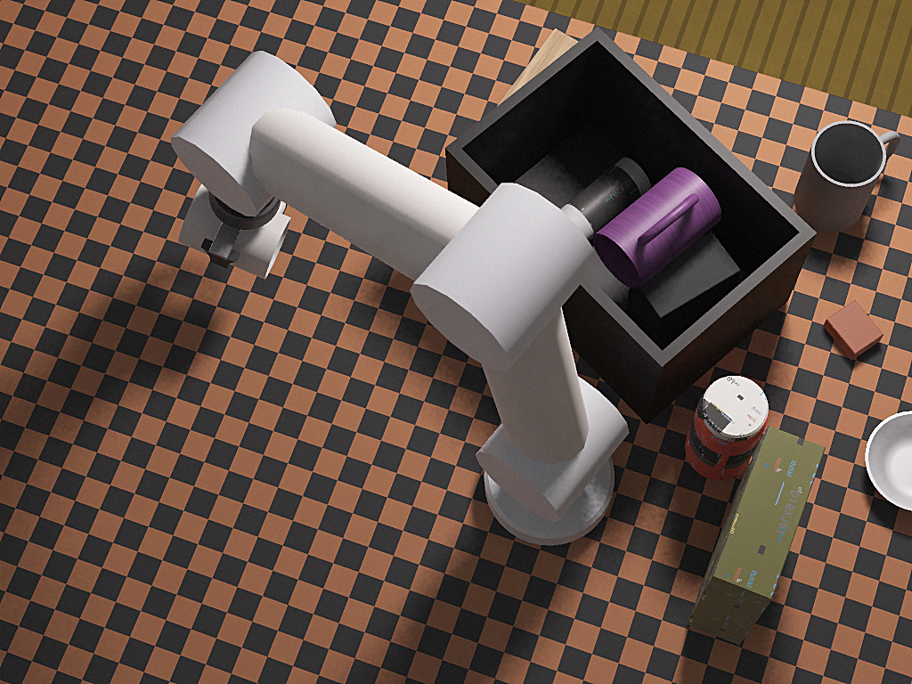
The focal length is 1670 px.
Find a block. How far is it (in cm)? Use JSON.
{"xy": [853, 329], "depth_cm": 168.6}
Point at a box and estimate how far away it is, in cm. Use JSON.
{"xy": [683, 290], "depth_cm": 162.1}
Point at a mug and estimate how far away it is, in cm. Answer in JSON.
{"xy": [845, 164], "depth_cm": 174.8}
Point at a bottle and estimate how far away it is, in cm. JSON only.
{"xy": [607, 197], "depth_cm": 171.5}
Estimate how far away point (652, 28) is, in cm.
285.0
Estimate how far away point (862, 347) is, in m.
1.679
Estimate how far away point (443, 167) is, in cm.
178.4
